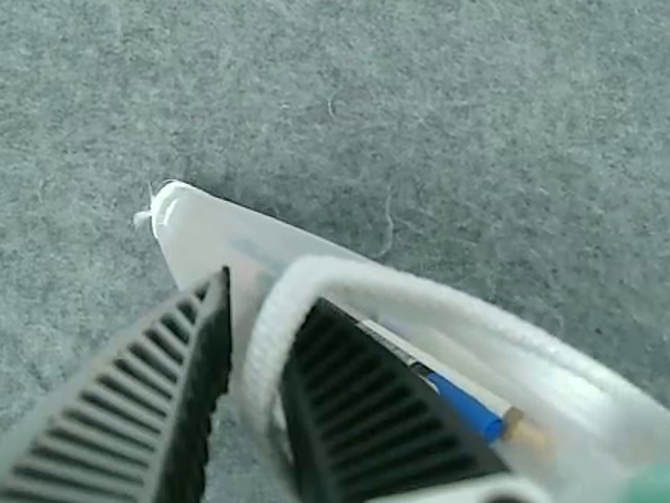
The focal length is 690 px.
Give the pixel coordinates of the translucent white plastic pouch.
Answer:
[218, 235]

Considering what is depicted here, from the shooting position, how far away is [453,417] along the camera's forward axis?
9.1 centimetres

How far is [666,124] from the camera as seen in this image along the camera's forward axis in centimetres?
37.7

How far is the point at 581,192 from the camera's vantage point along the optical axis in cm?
35.3

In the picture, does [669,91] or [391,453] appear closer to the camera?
[391,453]

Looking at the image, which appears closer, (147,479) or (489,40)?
(147,479)

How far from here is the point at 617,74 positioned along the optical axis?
0.380 m

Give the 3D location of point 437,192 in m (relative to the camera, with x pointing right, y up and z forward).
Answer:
(0.050, 0.029, 0.336)

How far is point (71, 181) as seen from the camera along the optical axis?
0.979 ft

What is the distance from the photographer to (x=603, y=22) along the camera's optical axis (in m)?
0.388

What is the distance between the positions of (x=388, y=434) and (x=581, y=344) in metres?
0.263

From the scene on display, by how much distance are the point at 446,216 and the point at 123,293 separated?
0.502 feet

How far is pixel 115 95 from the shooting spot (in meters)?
0.313

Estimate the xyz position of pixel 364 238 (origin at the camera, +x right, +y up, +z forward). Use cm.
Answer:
(1.3, 0.6, 32.1)

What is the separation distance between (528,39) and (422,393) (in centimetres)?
32.2

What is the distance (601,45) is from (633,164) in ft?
0.236

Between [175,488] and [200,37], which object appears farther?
[200,37]

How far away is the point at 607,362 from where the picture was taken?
33.0 centimetres
